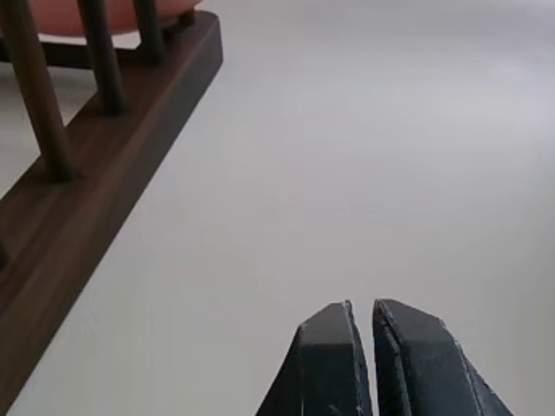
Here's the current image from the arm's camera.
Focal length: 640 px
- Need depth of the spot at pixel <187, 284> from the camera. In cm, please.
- 17.7 centimeters.
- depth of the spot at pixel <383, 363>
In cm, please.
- 8.2 centimeters.
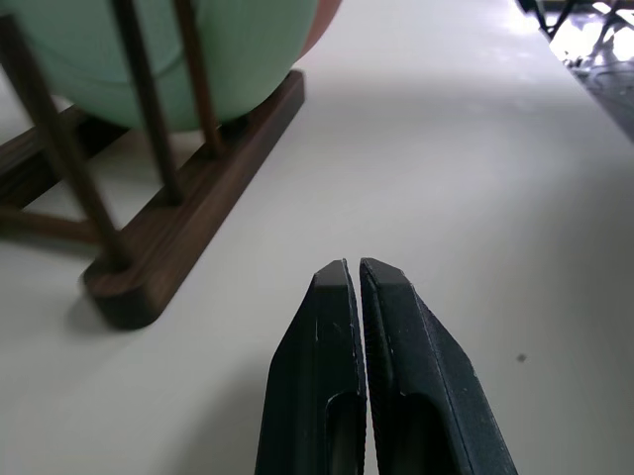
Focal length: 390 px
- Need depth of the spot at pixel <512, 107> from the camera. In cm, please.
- 27.7 centimeters.
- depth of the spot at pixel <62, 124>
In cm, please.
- 10.4 centimeters.
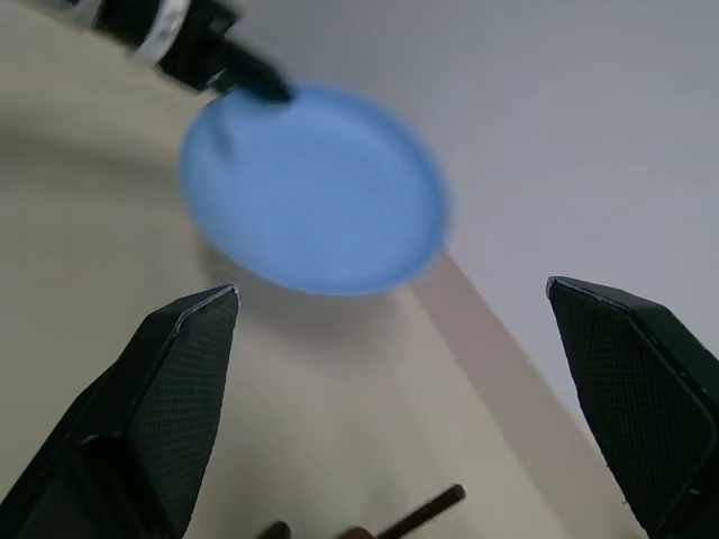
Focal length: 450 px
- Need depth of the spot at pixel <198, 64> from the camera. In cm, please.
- 30.0 centimeters.
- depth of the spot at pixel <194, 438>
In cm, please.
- 7.5 centimeters.
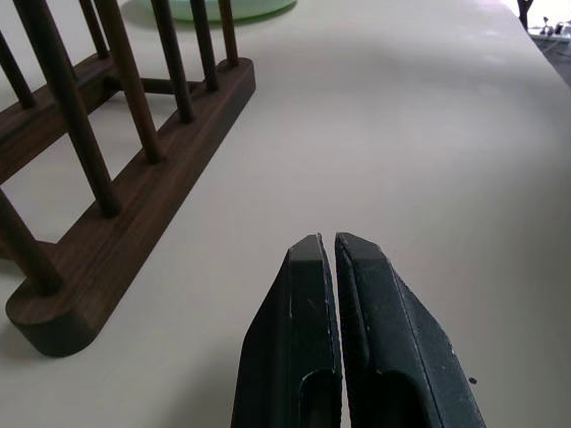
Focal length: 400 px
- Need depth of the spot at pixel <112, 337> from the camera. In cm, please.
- 14.6 centimeters.
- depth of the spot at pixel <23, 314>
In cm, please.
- 12.7 centimeters.
